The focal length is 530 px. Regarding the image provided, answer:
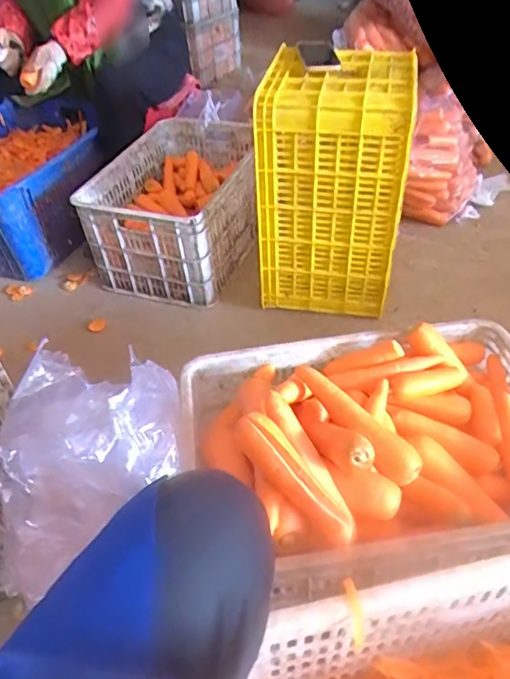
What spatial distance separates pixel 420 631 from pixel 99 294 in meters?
1.116

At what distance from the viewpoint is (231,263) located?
1.456m

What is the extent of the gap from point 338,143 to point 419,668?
867 mm

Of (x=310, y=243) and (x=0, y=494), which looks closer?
(x=0, y=494)

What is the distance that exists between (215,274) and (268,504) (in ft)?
2.663

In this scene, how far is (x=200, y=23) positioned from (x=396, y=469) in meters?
2.278

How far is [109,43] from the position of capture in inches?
61.30

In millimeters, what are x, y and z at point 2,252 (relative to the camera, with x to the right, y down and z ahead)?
(-645, -222, 1361)

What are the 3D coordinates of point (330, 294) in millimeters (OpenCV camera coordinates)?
(181, -108, 1280)

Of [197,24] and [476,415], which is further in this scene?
[197,24]

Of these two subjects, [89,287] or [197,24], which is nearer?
[89,287]

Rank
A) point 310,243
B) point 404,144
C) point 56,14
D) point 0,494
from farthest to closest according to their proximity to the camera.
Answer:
point 56,14 → point 310,243 → point 404,144 → point 0,494

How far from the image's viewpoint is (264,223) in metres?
1.160

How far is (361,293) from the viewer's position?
4.134 feet

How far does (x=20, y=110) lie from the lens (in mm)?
1548

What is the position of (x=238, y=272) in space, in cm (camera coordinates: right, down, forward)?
(-4.6, -19.0, 151.1)

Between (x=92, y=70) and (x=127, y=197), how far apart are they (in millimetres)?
413

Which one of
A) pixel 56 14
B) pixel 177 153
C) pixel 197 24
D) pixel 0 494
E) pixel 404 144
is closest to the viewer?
pixel 0 494

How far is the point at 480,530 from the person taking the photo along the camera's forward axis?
61.0cm

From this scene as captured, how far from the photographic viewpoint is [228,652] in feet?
1.329

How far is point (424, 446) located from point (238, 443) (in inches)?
10.47

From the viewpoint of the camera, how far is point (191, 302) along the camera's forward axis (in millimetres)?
1364

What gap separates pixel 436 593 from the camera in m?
0.540
